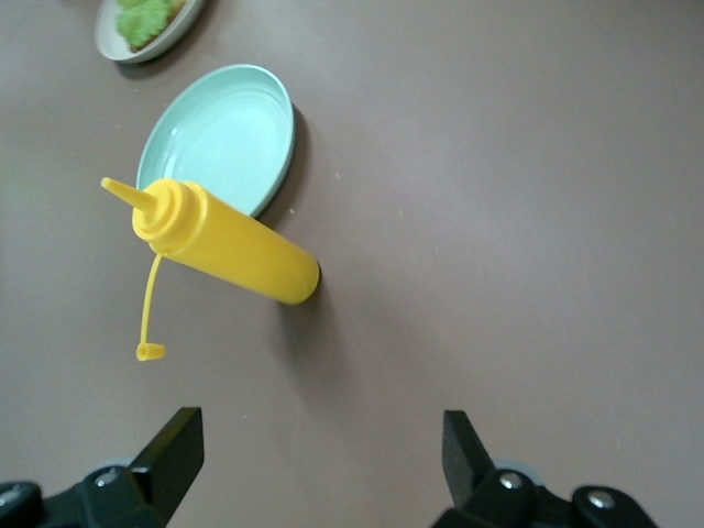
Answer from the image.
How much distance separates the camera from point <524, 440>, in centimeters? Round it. Looks like 26 centimeters.
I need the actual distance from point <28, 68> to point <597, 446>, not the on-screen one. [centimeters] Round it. It comes to 95 centimeters.
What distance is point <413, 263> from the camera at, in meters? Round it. I'd say 0.32 meters.
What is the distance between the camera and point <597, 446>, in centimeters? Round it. 24 centimeters.
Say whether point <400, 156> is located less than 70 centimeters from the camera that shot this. Yep.
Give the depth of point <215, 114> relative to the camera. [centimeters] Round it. Its depth is about 46 centimeters.
